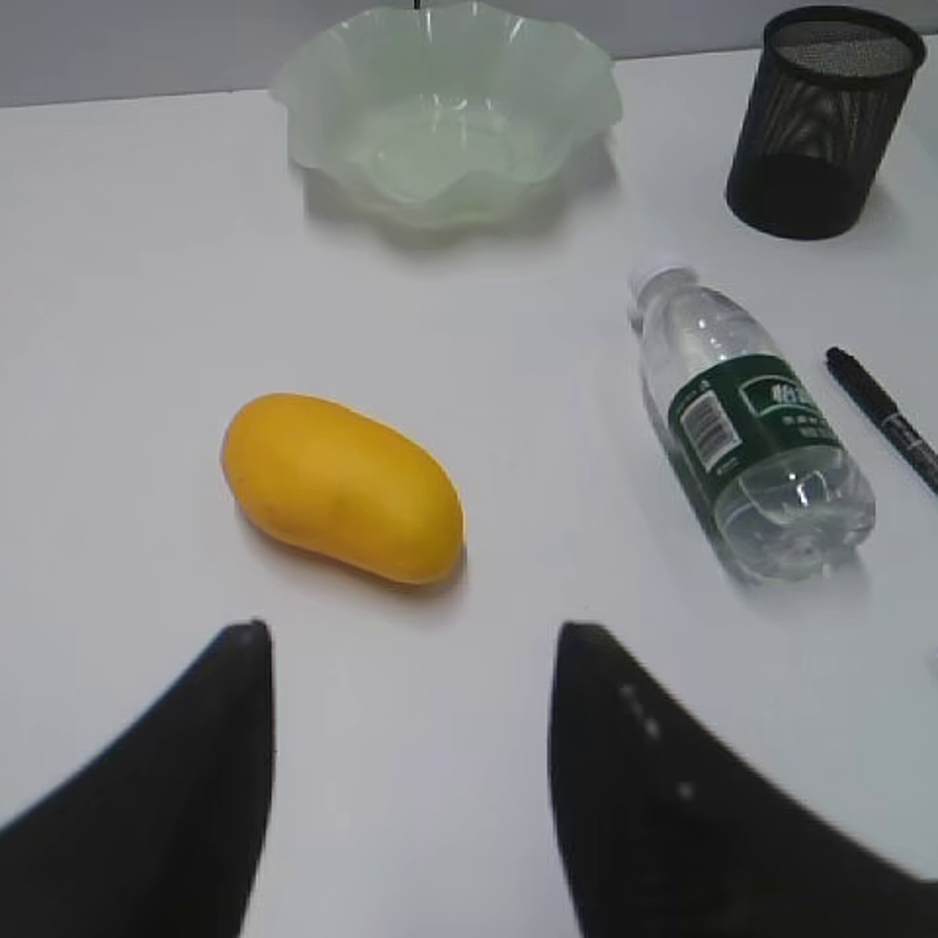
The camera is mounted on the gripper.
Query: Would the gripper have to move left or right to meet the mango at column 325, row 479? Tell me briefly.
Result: Left for the mango at column 325, row 479.
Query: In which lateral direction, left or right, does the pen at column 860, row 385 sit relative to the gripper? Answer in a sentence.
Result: Pretty sure it's right.
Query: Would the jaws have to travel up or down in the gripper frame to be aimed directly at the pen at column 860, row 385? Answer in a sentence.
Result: To aim directly at the pen at column 860, row 385, the end effector must shift, in its own frame, down.
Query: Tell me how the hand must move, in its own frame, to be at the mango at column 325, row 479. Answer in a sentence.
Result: It's 3.1 cm left, 8.2 cm down and 26.0 cm forward.
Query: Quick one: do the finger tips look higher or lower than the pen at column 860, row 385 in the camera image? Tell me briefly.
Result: The finger tips are lower in the camera image.
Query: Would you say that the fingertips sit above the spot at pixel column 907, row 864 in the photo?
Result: Yes.
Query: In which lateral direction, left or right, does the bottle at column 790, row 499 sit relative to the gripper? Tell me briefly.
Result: Right!
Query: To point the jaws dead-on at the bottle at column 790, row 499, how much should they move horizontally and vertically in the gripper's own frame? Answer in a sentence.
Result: It's 15.3 cm right and 8.4 cm down.
